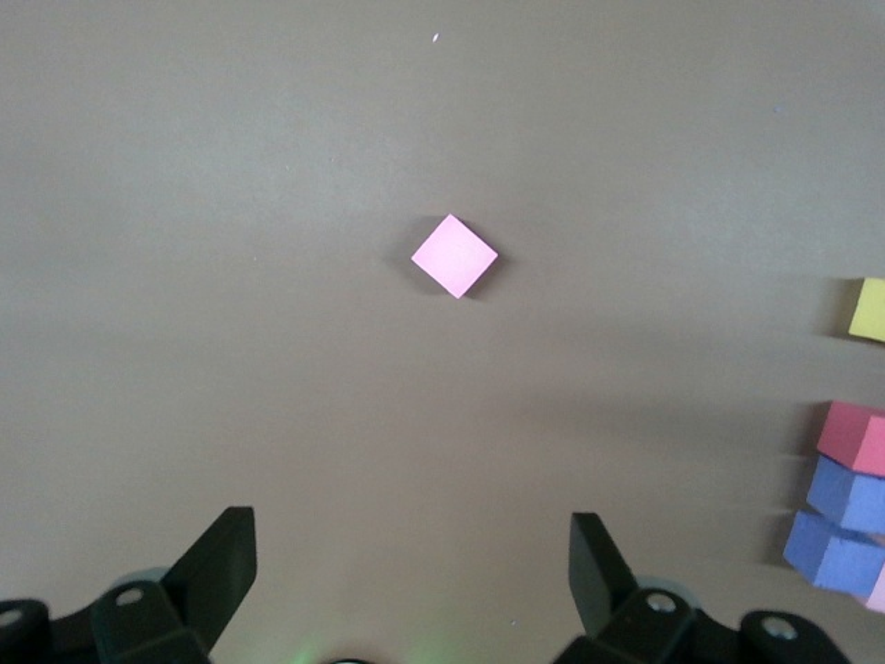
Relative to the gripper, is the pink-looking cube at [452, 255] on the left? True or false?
False.
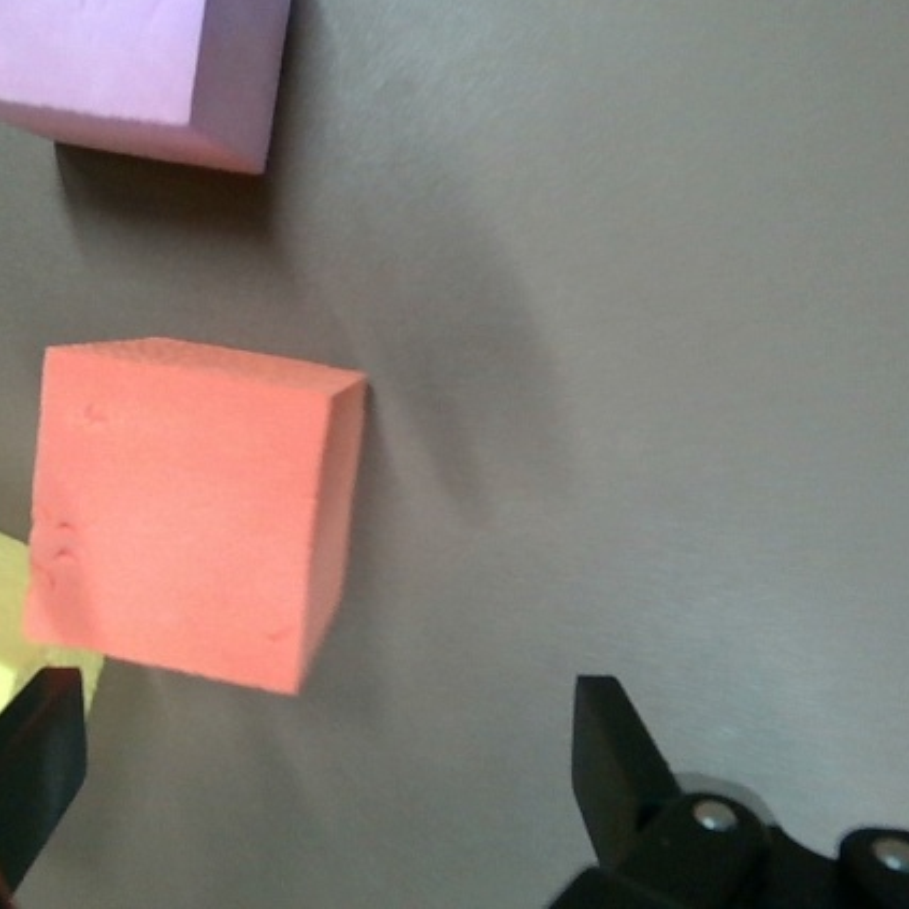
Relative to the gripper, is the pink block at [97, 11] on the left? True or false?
True.
